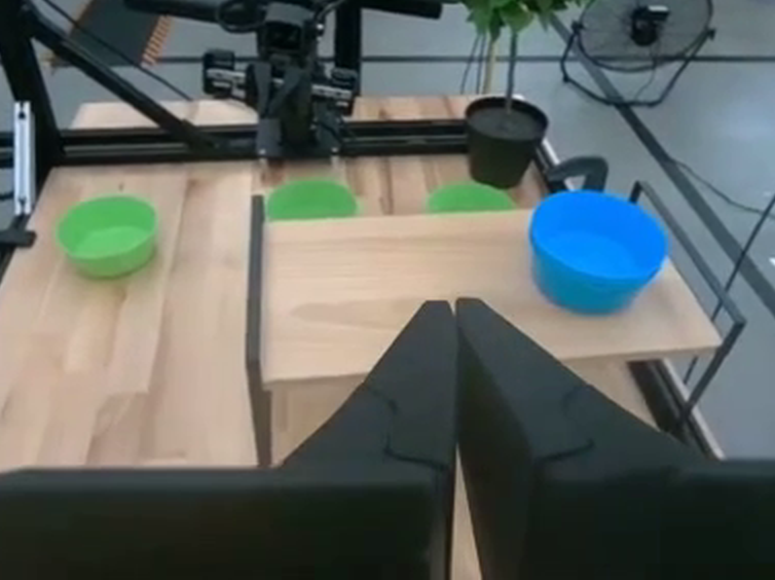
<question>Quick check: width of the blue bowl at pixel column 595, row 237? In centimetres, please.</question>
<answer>11.6 centimetres</answer>
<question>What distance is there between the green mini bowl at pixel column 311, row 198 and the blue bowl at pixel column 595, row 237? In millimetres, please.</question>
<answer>394 millimetres</answer>
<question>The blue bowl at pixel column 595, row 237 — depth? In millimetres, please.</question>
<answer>640 millimetres</answer>
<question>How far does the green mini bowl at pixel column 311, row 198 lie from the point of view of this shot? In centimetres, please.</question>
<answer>88.9 centimetres</answer>
